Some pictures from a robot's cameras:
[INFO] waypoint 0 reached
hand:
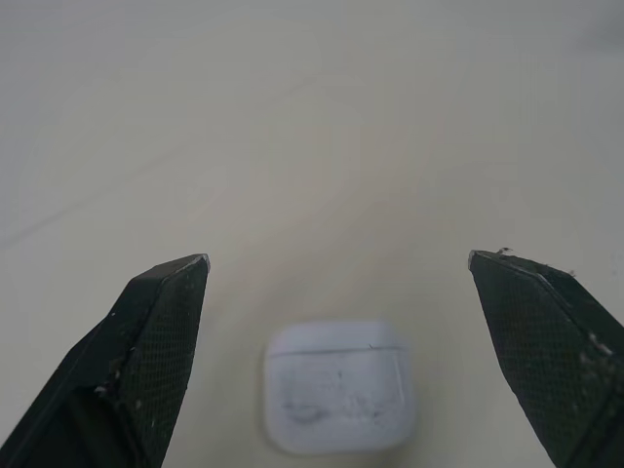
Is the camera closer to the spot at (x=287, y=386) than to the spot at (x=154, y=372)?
no

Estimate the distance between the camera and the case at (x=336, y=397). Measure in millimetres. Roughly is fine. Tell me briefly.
The camera is 134 millimeters from the case at (x=336, y=397).

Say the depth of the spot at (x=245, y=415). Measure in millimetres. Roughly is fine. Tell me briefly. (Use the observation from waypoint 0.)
Approximately 124 millimeters.

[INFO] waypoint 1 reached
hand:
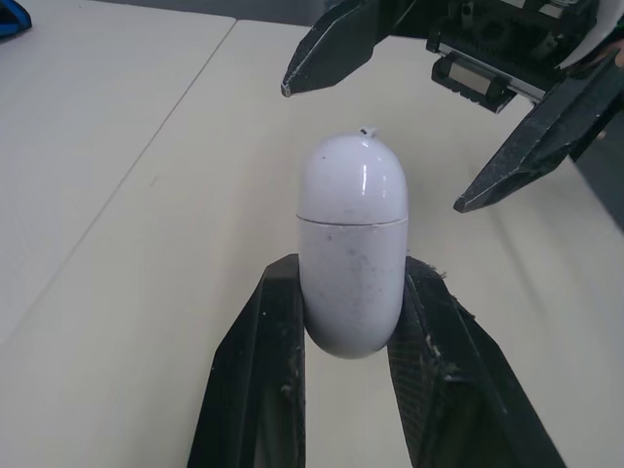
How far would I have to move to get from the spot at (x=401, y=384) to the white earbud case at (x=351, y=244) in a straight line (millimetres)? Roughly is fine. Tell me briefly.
The distance is about 29 millimeters.

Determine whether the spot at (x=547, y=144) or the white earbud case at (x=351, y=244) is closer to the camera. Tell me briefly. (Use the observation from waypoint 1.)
It's the white earbud case at (x=351, y=244).

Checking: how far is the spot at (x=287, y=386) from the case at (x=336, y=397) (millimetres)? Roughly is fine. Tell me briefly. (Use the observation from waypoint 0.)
My estimate is 18 millimeters.

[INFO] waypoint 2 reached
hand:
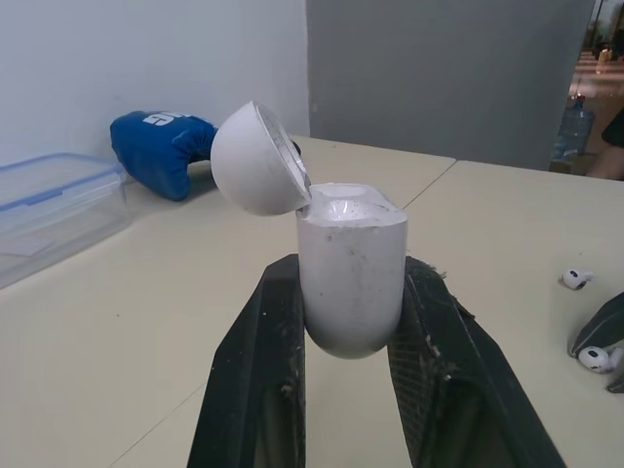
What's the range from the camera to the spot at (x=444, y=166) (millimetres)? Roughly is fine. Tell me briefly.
615 millimeters, roughly.

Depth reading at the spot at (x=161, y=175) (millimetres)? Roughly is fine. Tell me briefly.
Depth: 531 millimeters.

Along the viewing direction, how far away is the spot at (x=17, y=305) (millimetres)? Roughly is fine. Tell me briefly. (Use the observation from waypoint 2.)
It's about 328 millimeters away.

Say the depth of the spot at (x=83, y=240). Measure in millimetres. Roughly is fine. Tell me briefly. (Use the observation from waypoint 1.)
Maybe 248 millimeters.

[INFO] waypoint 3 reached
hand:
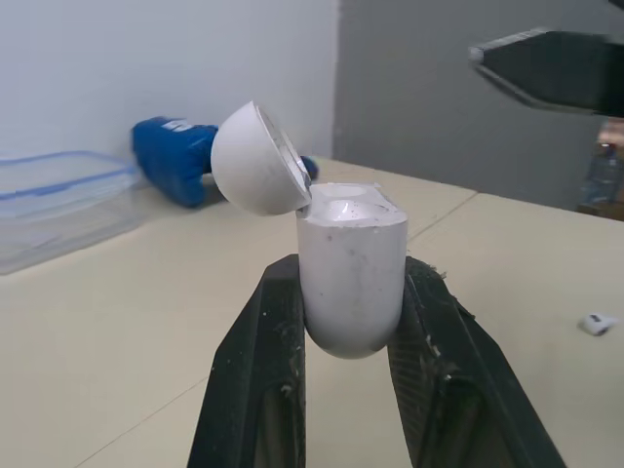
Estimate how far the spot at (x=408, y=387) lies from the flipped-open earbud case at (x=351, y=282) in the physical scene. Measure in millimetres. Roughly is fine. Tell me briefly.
Around 22 millimeters, point to point.

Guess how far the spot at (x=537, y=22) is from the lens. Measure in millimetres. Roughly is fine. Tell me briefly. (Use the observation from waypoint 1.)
127 millimeters or so.

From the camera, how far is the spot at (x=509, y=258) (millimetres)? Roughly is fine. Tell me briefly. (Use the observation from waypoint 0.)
Somewhere near 86 millimeters.

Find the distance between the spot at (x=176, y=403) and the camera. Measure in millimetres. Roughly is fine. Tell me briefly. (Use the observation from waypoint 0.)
That's 75 millimeters.

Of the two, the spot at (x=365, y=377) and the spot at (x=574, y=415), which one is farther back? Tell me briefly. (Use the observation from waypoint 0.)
The spot at (x=365, y=377) is deeper.

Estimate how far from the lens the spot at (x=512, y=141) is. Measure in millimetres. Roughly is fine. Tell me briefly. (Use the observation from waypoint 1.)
Close to 107 millimeters.

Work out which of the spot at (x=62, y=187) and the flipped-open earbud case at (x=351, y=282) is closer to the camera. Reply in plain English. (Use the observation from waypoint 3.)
The flipped-open earbud case at (x=351, y=282), by the look of it.

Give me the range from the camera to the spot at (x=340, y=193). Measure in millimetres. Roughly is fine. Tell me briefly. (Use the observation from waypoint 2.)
About 75 millimeters from the camera.

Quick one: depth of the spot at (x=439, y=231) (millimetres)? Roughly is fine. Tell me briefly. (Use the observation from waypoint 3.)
Around 470 millimeters.

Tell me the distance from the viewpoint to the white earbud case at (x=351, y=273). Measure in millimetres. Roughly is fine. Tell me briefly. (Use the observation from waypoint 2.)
Roughly 68 millimeters from the viewpoint.

